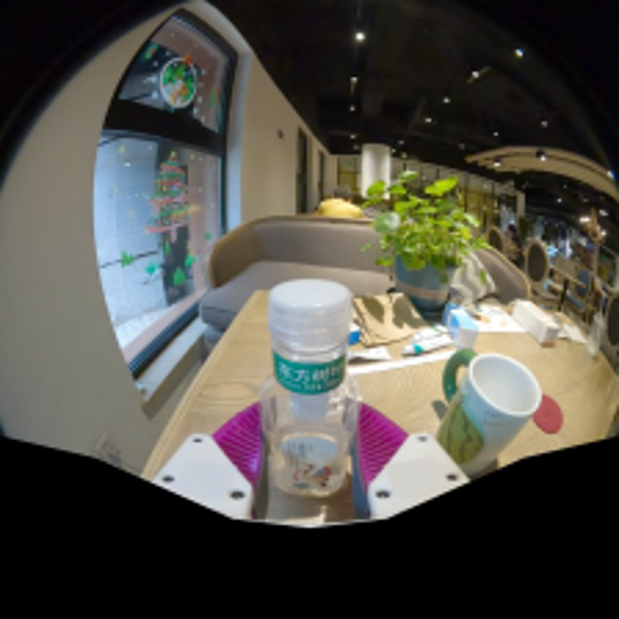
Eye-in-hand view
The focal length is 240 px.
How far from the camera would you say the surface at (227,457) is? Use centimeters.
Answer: About 8.2 cm.
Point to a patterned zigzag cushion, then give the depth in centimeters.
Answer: I don't see a patterned zigzag cushion.
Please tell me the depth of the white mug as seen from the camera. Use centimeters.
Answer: Roughly 12.4 cm.
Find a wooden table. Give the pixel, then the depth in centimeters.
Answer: (222,388), 27.6 cm
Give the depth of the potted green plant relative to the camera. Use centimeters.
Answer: Approximately 39.3 cm.
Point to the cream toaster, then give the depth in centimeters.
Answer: I can't find the cream toaster in this picture.
